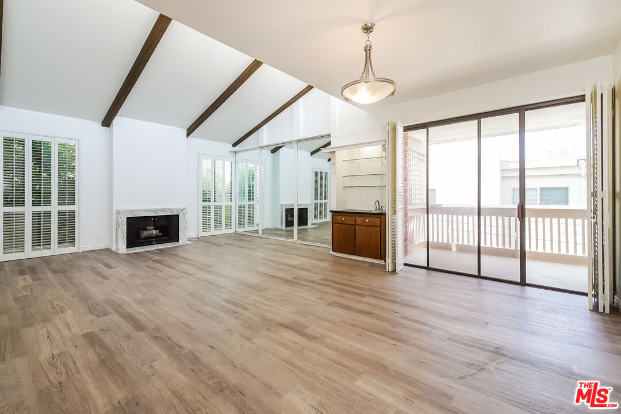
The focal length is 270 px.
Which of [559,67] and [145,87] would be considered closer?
[559,67]

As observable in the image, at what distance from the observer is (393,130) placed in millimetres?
4457

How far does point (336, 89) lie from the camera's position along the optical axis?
166 inches

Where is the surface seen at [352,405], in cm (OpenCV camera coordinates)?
(24, 113, 152)

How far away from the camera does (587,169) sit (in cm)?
283

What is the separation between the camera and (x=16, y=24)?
3609mm

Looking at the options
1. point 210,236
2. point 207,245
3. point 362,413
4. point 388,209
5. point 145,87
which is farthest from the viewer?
point 210,236

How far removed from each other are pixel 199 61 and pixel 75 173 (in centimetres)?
361

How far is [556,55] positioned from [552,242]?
274 centimetres

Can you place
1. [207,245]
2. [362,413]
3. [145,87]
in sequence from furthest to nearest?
[207,245] → [145,87] → [362,413]

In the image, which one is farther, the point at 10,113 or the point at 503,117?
the point at 10,113

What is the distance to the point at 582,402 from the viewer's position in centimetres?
154

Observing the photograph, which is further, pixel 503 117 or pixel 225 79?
pixel 225 79

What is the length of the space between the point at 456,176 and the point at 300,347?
3.46 metres

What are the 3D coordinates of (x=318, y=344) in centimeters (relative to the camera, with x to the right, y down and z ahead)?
(6, 111, 216)

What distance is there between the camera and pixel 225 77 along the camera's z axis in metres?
5.54

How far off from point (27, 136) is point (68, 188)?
113cm

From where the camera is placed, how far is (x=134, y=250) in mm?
5902

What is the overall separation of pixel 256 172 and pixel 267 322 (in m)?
6.93

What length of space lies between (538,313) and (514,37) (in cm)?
283

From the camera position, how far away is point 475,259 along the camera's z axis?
4129mm

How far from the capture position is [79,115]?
18.5 feet

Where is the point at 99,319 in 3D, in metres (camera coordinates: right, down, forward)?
(-2.08, 1.11, 2.63)
